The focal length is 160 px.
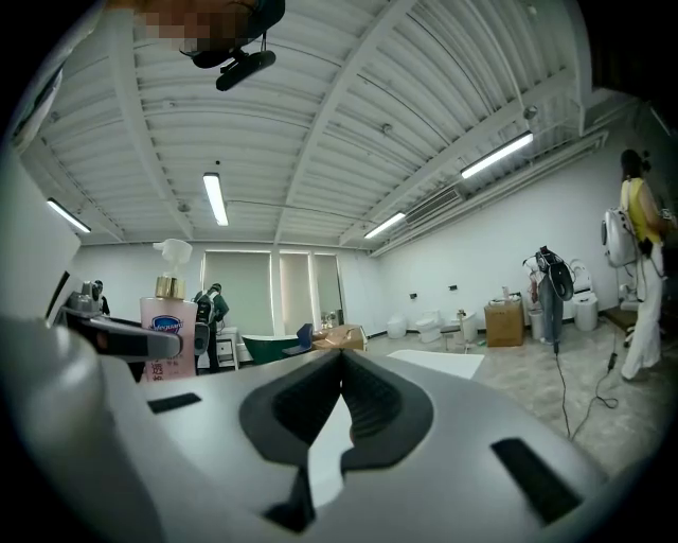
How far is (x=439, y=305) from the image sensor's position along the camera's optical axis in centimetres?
356.5

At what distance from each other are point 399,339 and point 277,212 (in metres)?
4.117

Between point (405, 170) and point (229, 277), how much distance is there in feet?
13.671

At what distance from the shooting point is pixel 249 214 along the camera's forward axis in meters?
2.796

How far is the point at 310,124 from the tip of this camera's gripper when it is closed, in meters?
2.120

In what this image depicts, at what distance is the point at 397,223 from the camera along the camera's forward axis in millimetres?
3908

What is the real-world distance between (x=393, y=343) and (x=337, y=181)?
3746 millimetres

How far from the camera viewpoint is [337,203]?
2.950 m

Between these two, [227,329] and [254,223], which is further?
[254,223]

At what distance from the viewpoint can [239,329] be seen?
308.4cm

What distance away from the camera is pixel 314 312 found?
402.2 cm

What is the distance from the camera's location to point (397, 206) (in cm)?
322.1

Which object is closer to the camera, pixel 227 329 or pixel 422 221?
pixel 227 329

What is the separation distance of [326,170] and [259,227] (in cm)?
211.0

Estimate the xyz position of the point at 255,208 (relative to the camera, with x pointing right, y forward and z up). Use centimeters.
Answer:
(-165.3, 266.0, 111.7)

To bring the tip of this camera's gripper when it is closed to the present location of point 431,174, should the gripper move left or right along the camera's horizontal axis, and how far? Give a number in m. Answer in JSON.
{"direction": "right", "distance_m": 1.334}

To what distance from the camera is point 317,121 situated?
121.5 cm

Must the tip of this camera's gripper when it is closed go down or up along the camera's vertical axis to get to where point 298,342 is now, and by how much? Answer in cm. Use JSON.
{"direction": "down", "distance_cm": 135.5}

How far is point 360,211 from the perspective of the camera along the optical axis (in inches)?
131.75

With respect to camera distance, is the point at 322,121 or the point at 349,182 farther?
the point at 349,182

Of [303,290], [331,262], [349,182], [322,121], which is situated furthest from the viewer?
[331,262]

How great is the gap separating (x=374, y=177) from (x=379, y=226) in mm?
1178

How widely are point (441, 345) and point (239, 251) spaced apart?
4.926 m

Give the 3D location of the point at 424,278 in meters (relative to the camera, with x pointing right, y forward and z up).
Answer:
(2.091, 3.938, -0.265)

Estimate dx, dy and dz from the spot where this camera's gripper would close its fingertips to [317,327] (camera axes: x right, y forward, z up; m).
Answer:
(-0.695, 3.849, -1.467)

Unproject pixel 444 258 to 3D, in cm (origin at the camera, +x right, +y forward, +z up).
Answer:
(238.4, 345.8, 24.0)

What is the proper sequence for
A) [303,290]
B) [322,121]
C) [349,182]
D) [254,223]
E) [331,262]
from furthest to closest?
[331,262] > [303,290] > [254,223] > [349,182] > [322,121]
